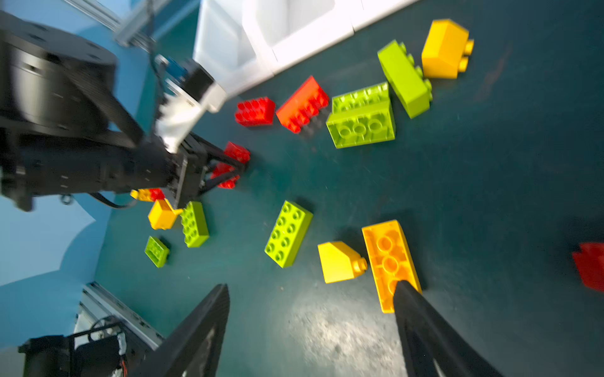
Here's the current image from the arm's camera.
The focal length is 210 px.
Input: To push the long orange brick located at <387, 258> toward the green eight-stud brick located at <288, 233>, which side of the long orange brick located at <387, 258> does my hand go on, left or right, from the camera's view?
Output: right
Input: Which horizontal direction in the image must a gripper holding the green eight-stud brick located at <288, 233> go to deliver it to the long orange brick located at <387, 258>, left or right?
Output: right
